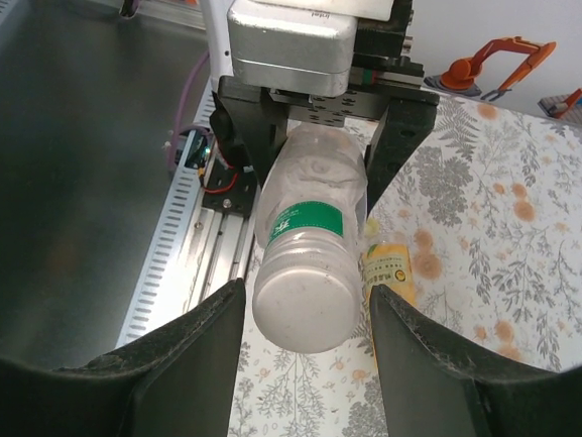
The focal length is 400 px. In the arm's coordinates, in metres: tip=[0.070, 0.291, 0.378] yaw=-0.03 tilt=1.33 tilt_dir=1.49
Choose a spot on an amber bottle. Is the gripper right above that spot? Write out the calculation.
Amber bottle: pixel (390, 270)
Spot straight below the gripper: (307, 291)
Gap right in the picture ≈ 0.165 m
Gap up in the picture ≈ 0.142 m
Picture right, in the arm's axes = (cos(yaw), sin(yaw)) = (cos(-0.03), sin(-0.03)) = (1.000, -0.030)
Picture up, in the arm's axes = (-sin(yaw), cos(yaw)) = (0.030, 1.000)
Move = gap right · picture right + gap up · picture up = 0.165 · (1.000, -0.030) + 0.142 · (0.030, 1.000) = (0.169, 0.137) m
Target = tip + move = (0.070, 0.291) + (0.169, 0.137) = (0.239, 0.428) m
Length of the move = √(0.169² + 0.137²) = 0.218 m
Lined up (within 0.02 m)? 0.218 ≥ 0.02, so no
